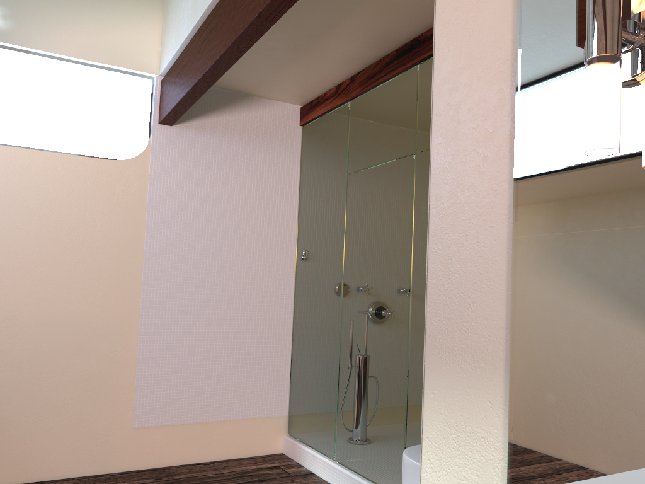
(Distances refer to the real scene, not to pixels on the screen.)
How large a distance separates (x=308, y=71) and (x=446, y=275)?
2.75 m

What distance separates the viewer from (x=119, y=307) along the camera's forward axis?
11.3 feet

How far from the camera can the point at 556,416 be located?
0.82m

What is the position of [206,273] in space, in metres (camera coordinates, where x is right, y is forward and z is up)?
(-0.77, 3.73, -0.06)

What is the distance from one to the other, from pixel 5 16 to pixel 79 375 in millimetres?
2151

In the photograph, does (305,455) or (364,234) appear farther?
(305,455)

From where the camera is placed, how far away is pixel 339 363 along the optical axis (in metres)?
3.42

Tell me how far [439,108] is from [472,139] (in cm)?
13

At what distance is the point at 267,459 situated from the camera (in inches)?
152

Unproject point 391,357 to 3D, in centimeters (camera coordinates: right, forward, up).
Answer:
(37, 296, -49)

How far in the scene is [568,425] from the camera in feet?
2.64

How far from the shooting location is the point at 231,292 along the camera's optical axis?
3.80 meters

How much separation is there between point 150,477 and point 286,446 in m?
0.97

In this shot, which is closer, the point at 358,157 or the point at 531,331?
the point at 531,331

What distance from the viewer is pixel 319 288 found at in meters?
3.70

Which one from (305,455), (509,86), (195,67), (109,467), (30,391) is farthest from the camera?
(305,455)

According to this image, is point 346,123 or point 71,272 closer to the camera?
point 71,272

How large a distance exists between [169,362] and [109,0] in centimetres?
234

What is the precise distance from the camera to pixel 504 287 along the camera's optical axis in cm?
94

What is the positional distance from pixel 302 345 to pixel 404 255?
1275 millimetres

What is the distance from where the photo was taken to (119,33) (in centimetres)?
356

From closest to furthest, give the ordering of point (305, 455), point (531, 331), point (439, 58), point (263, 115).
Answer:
1. point (531, 331)
2. point (439, 58)
3. point (305, 455)
4. point (263, 115)

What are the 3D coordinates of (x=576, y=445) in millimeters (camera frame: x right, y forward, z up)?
(361, 793, -257)
